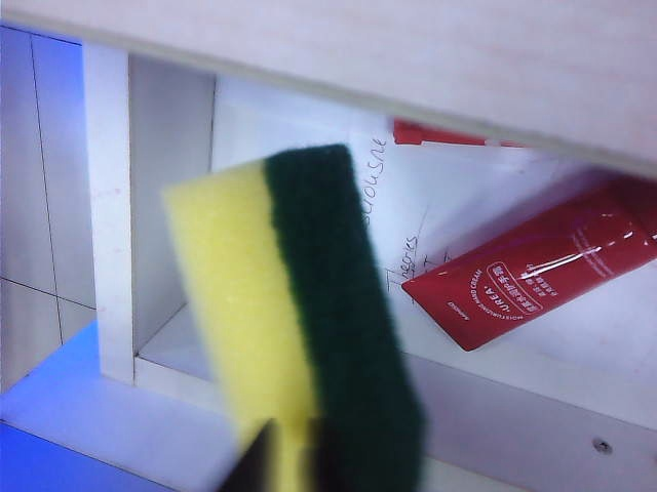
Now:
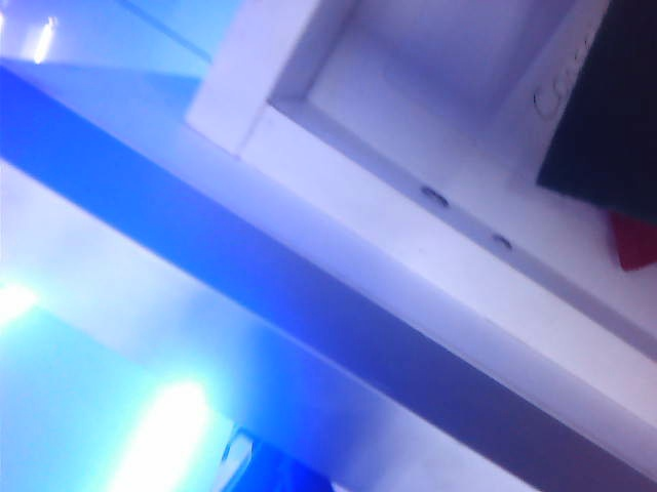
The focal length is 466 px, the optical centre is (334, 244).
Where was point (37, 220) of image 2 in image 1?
out of view
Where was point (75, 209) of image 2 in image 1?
out of view
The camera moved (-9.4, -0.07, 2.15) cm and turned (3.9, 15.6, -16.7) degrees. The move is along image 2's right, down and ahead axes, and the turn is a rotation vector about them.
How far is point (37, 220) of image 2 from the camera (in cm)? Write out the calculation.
Match in image 1: out of view, so can't triangulate
Depth ~ 7.7 cm
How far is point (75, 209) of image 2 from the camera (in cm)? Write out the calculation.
Match in image 1: out of view, so can't triangulate
Depth ~ 7.6 cm
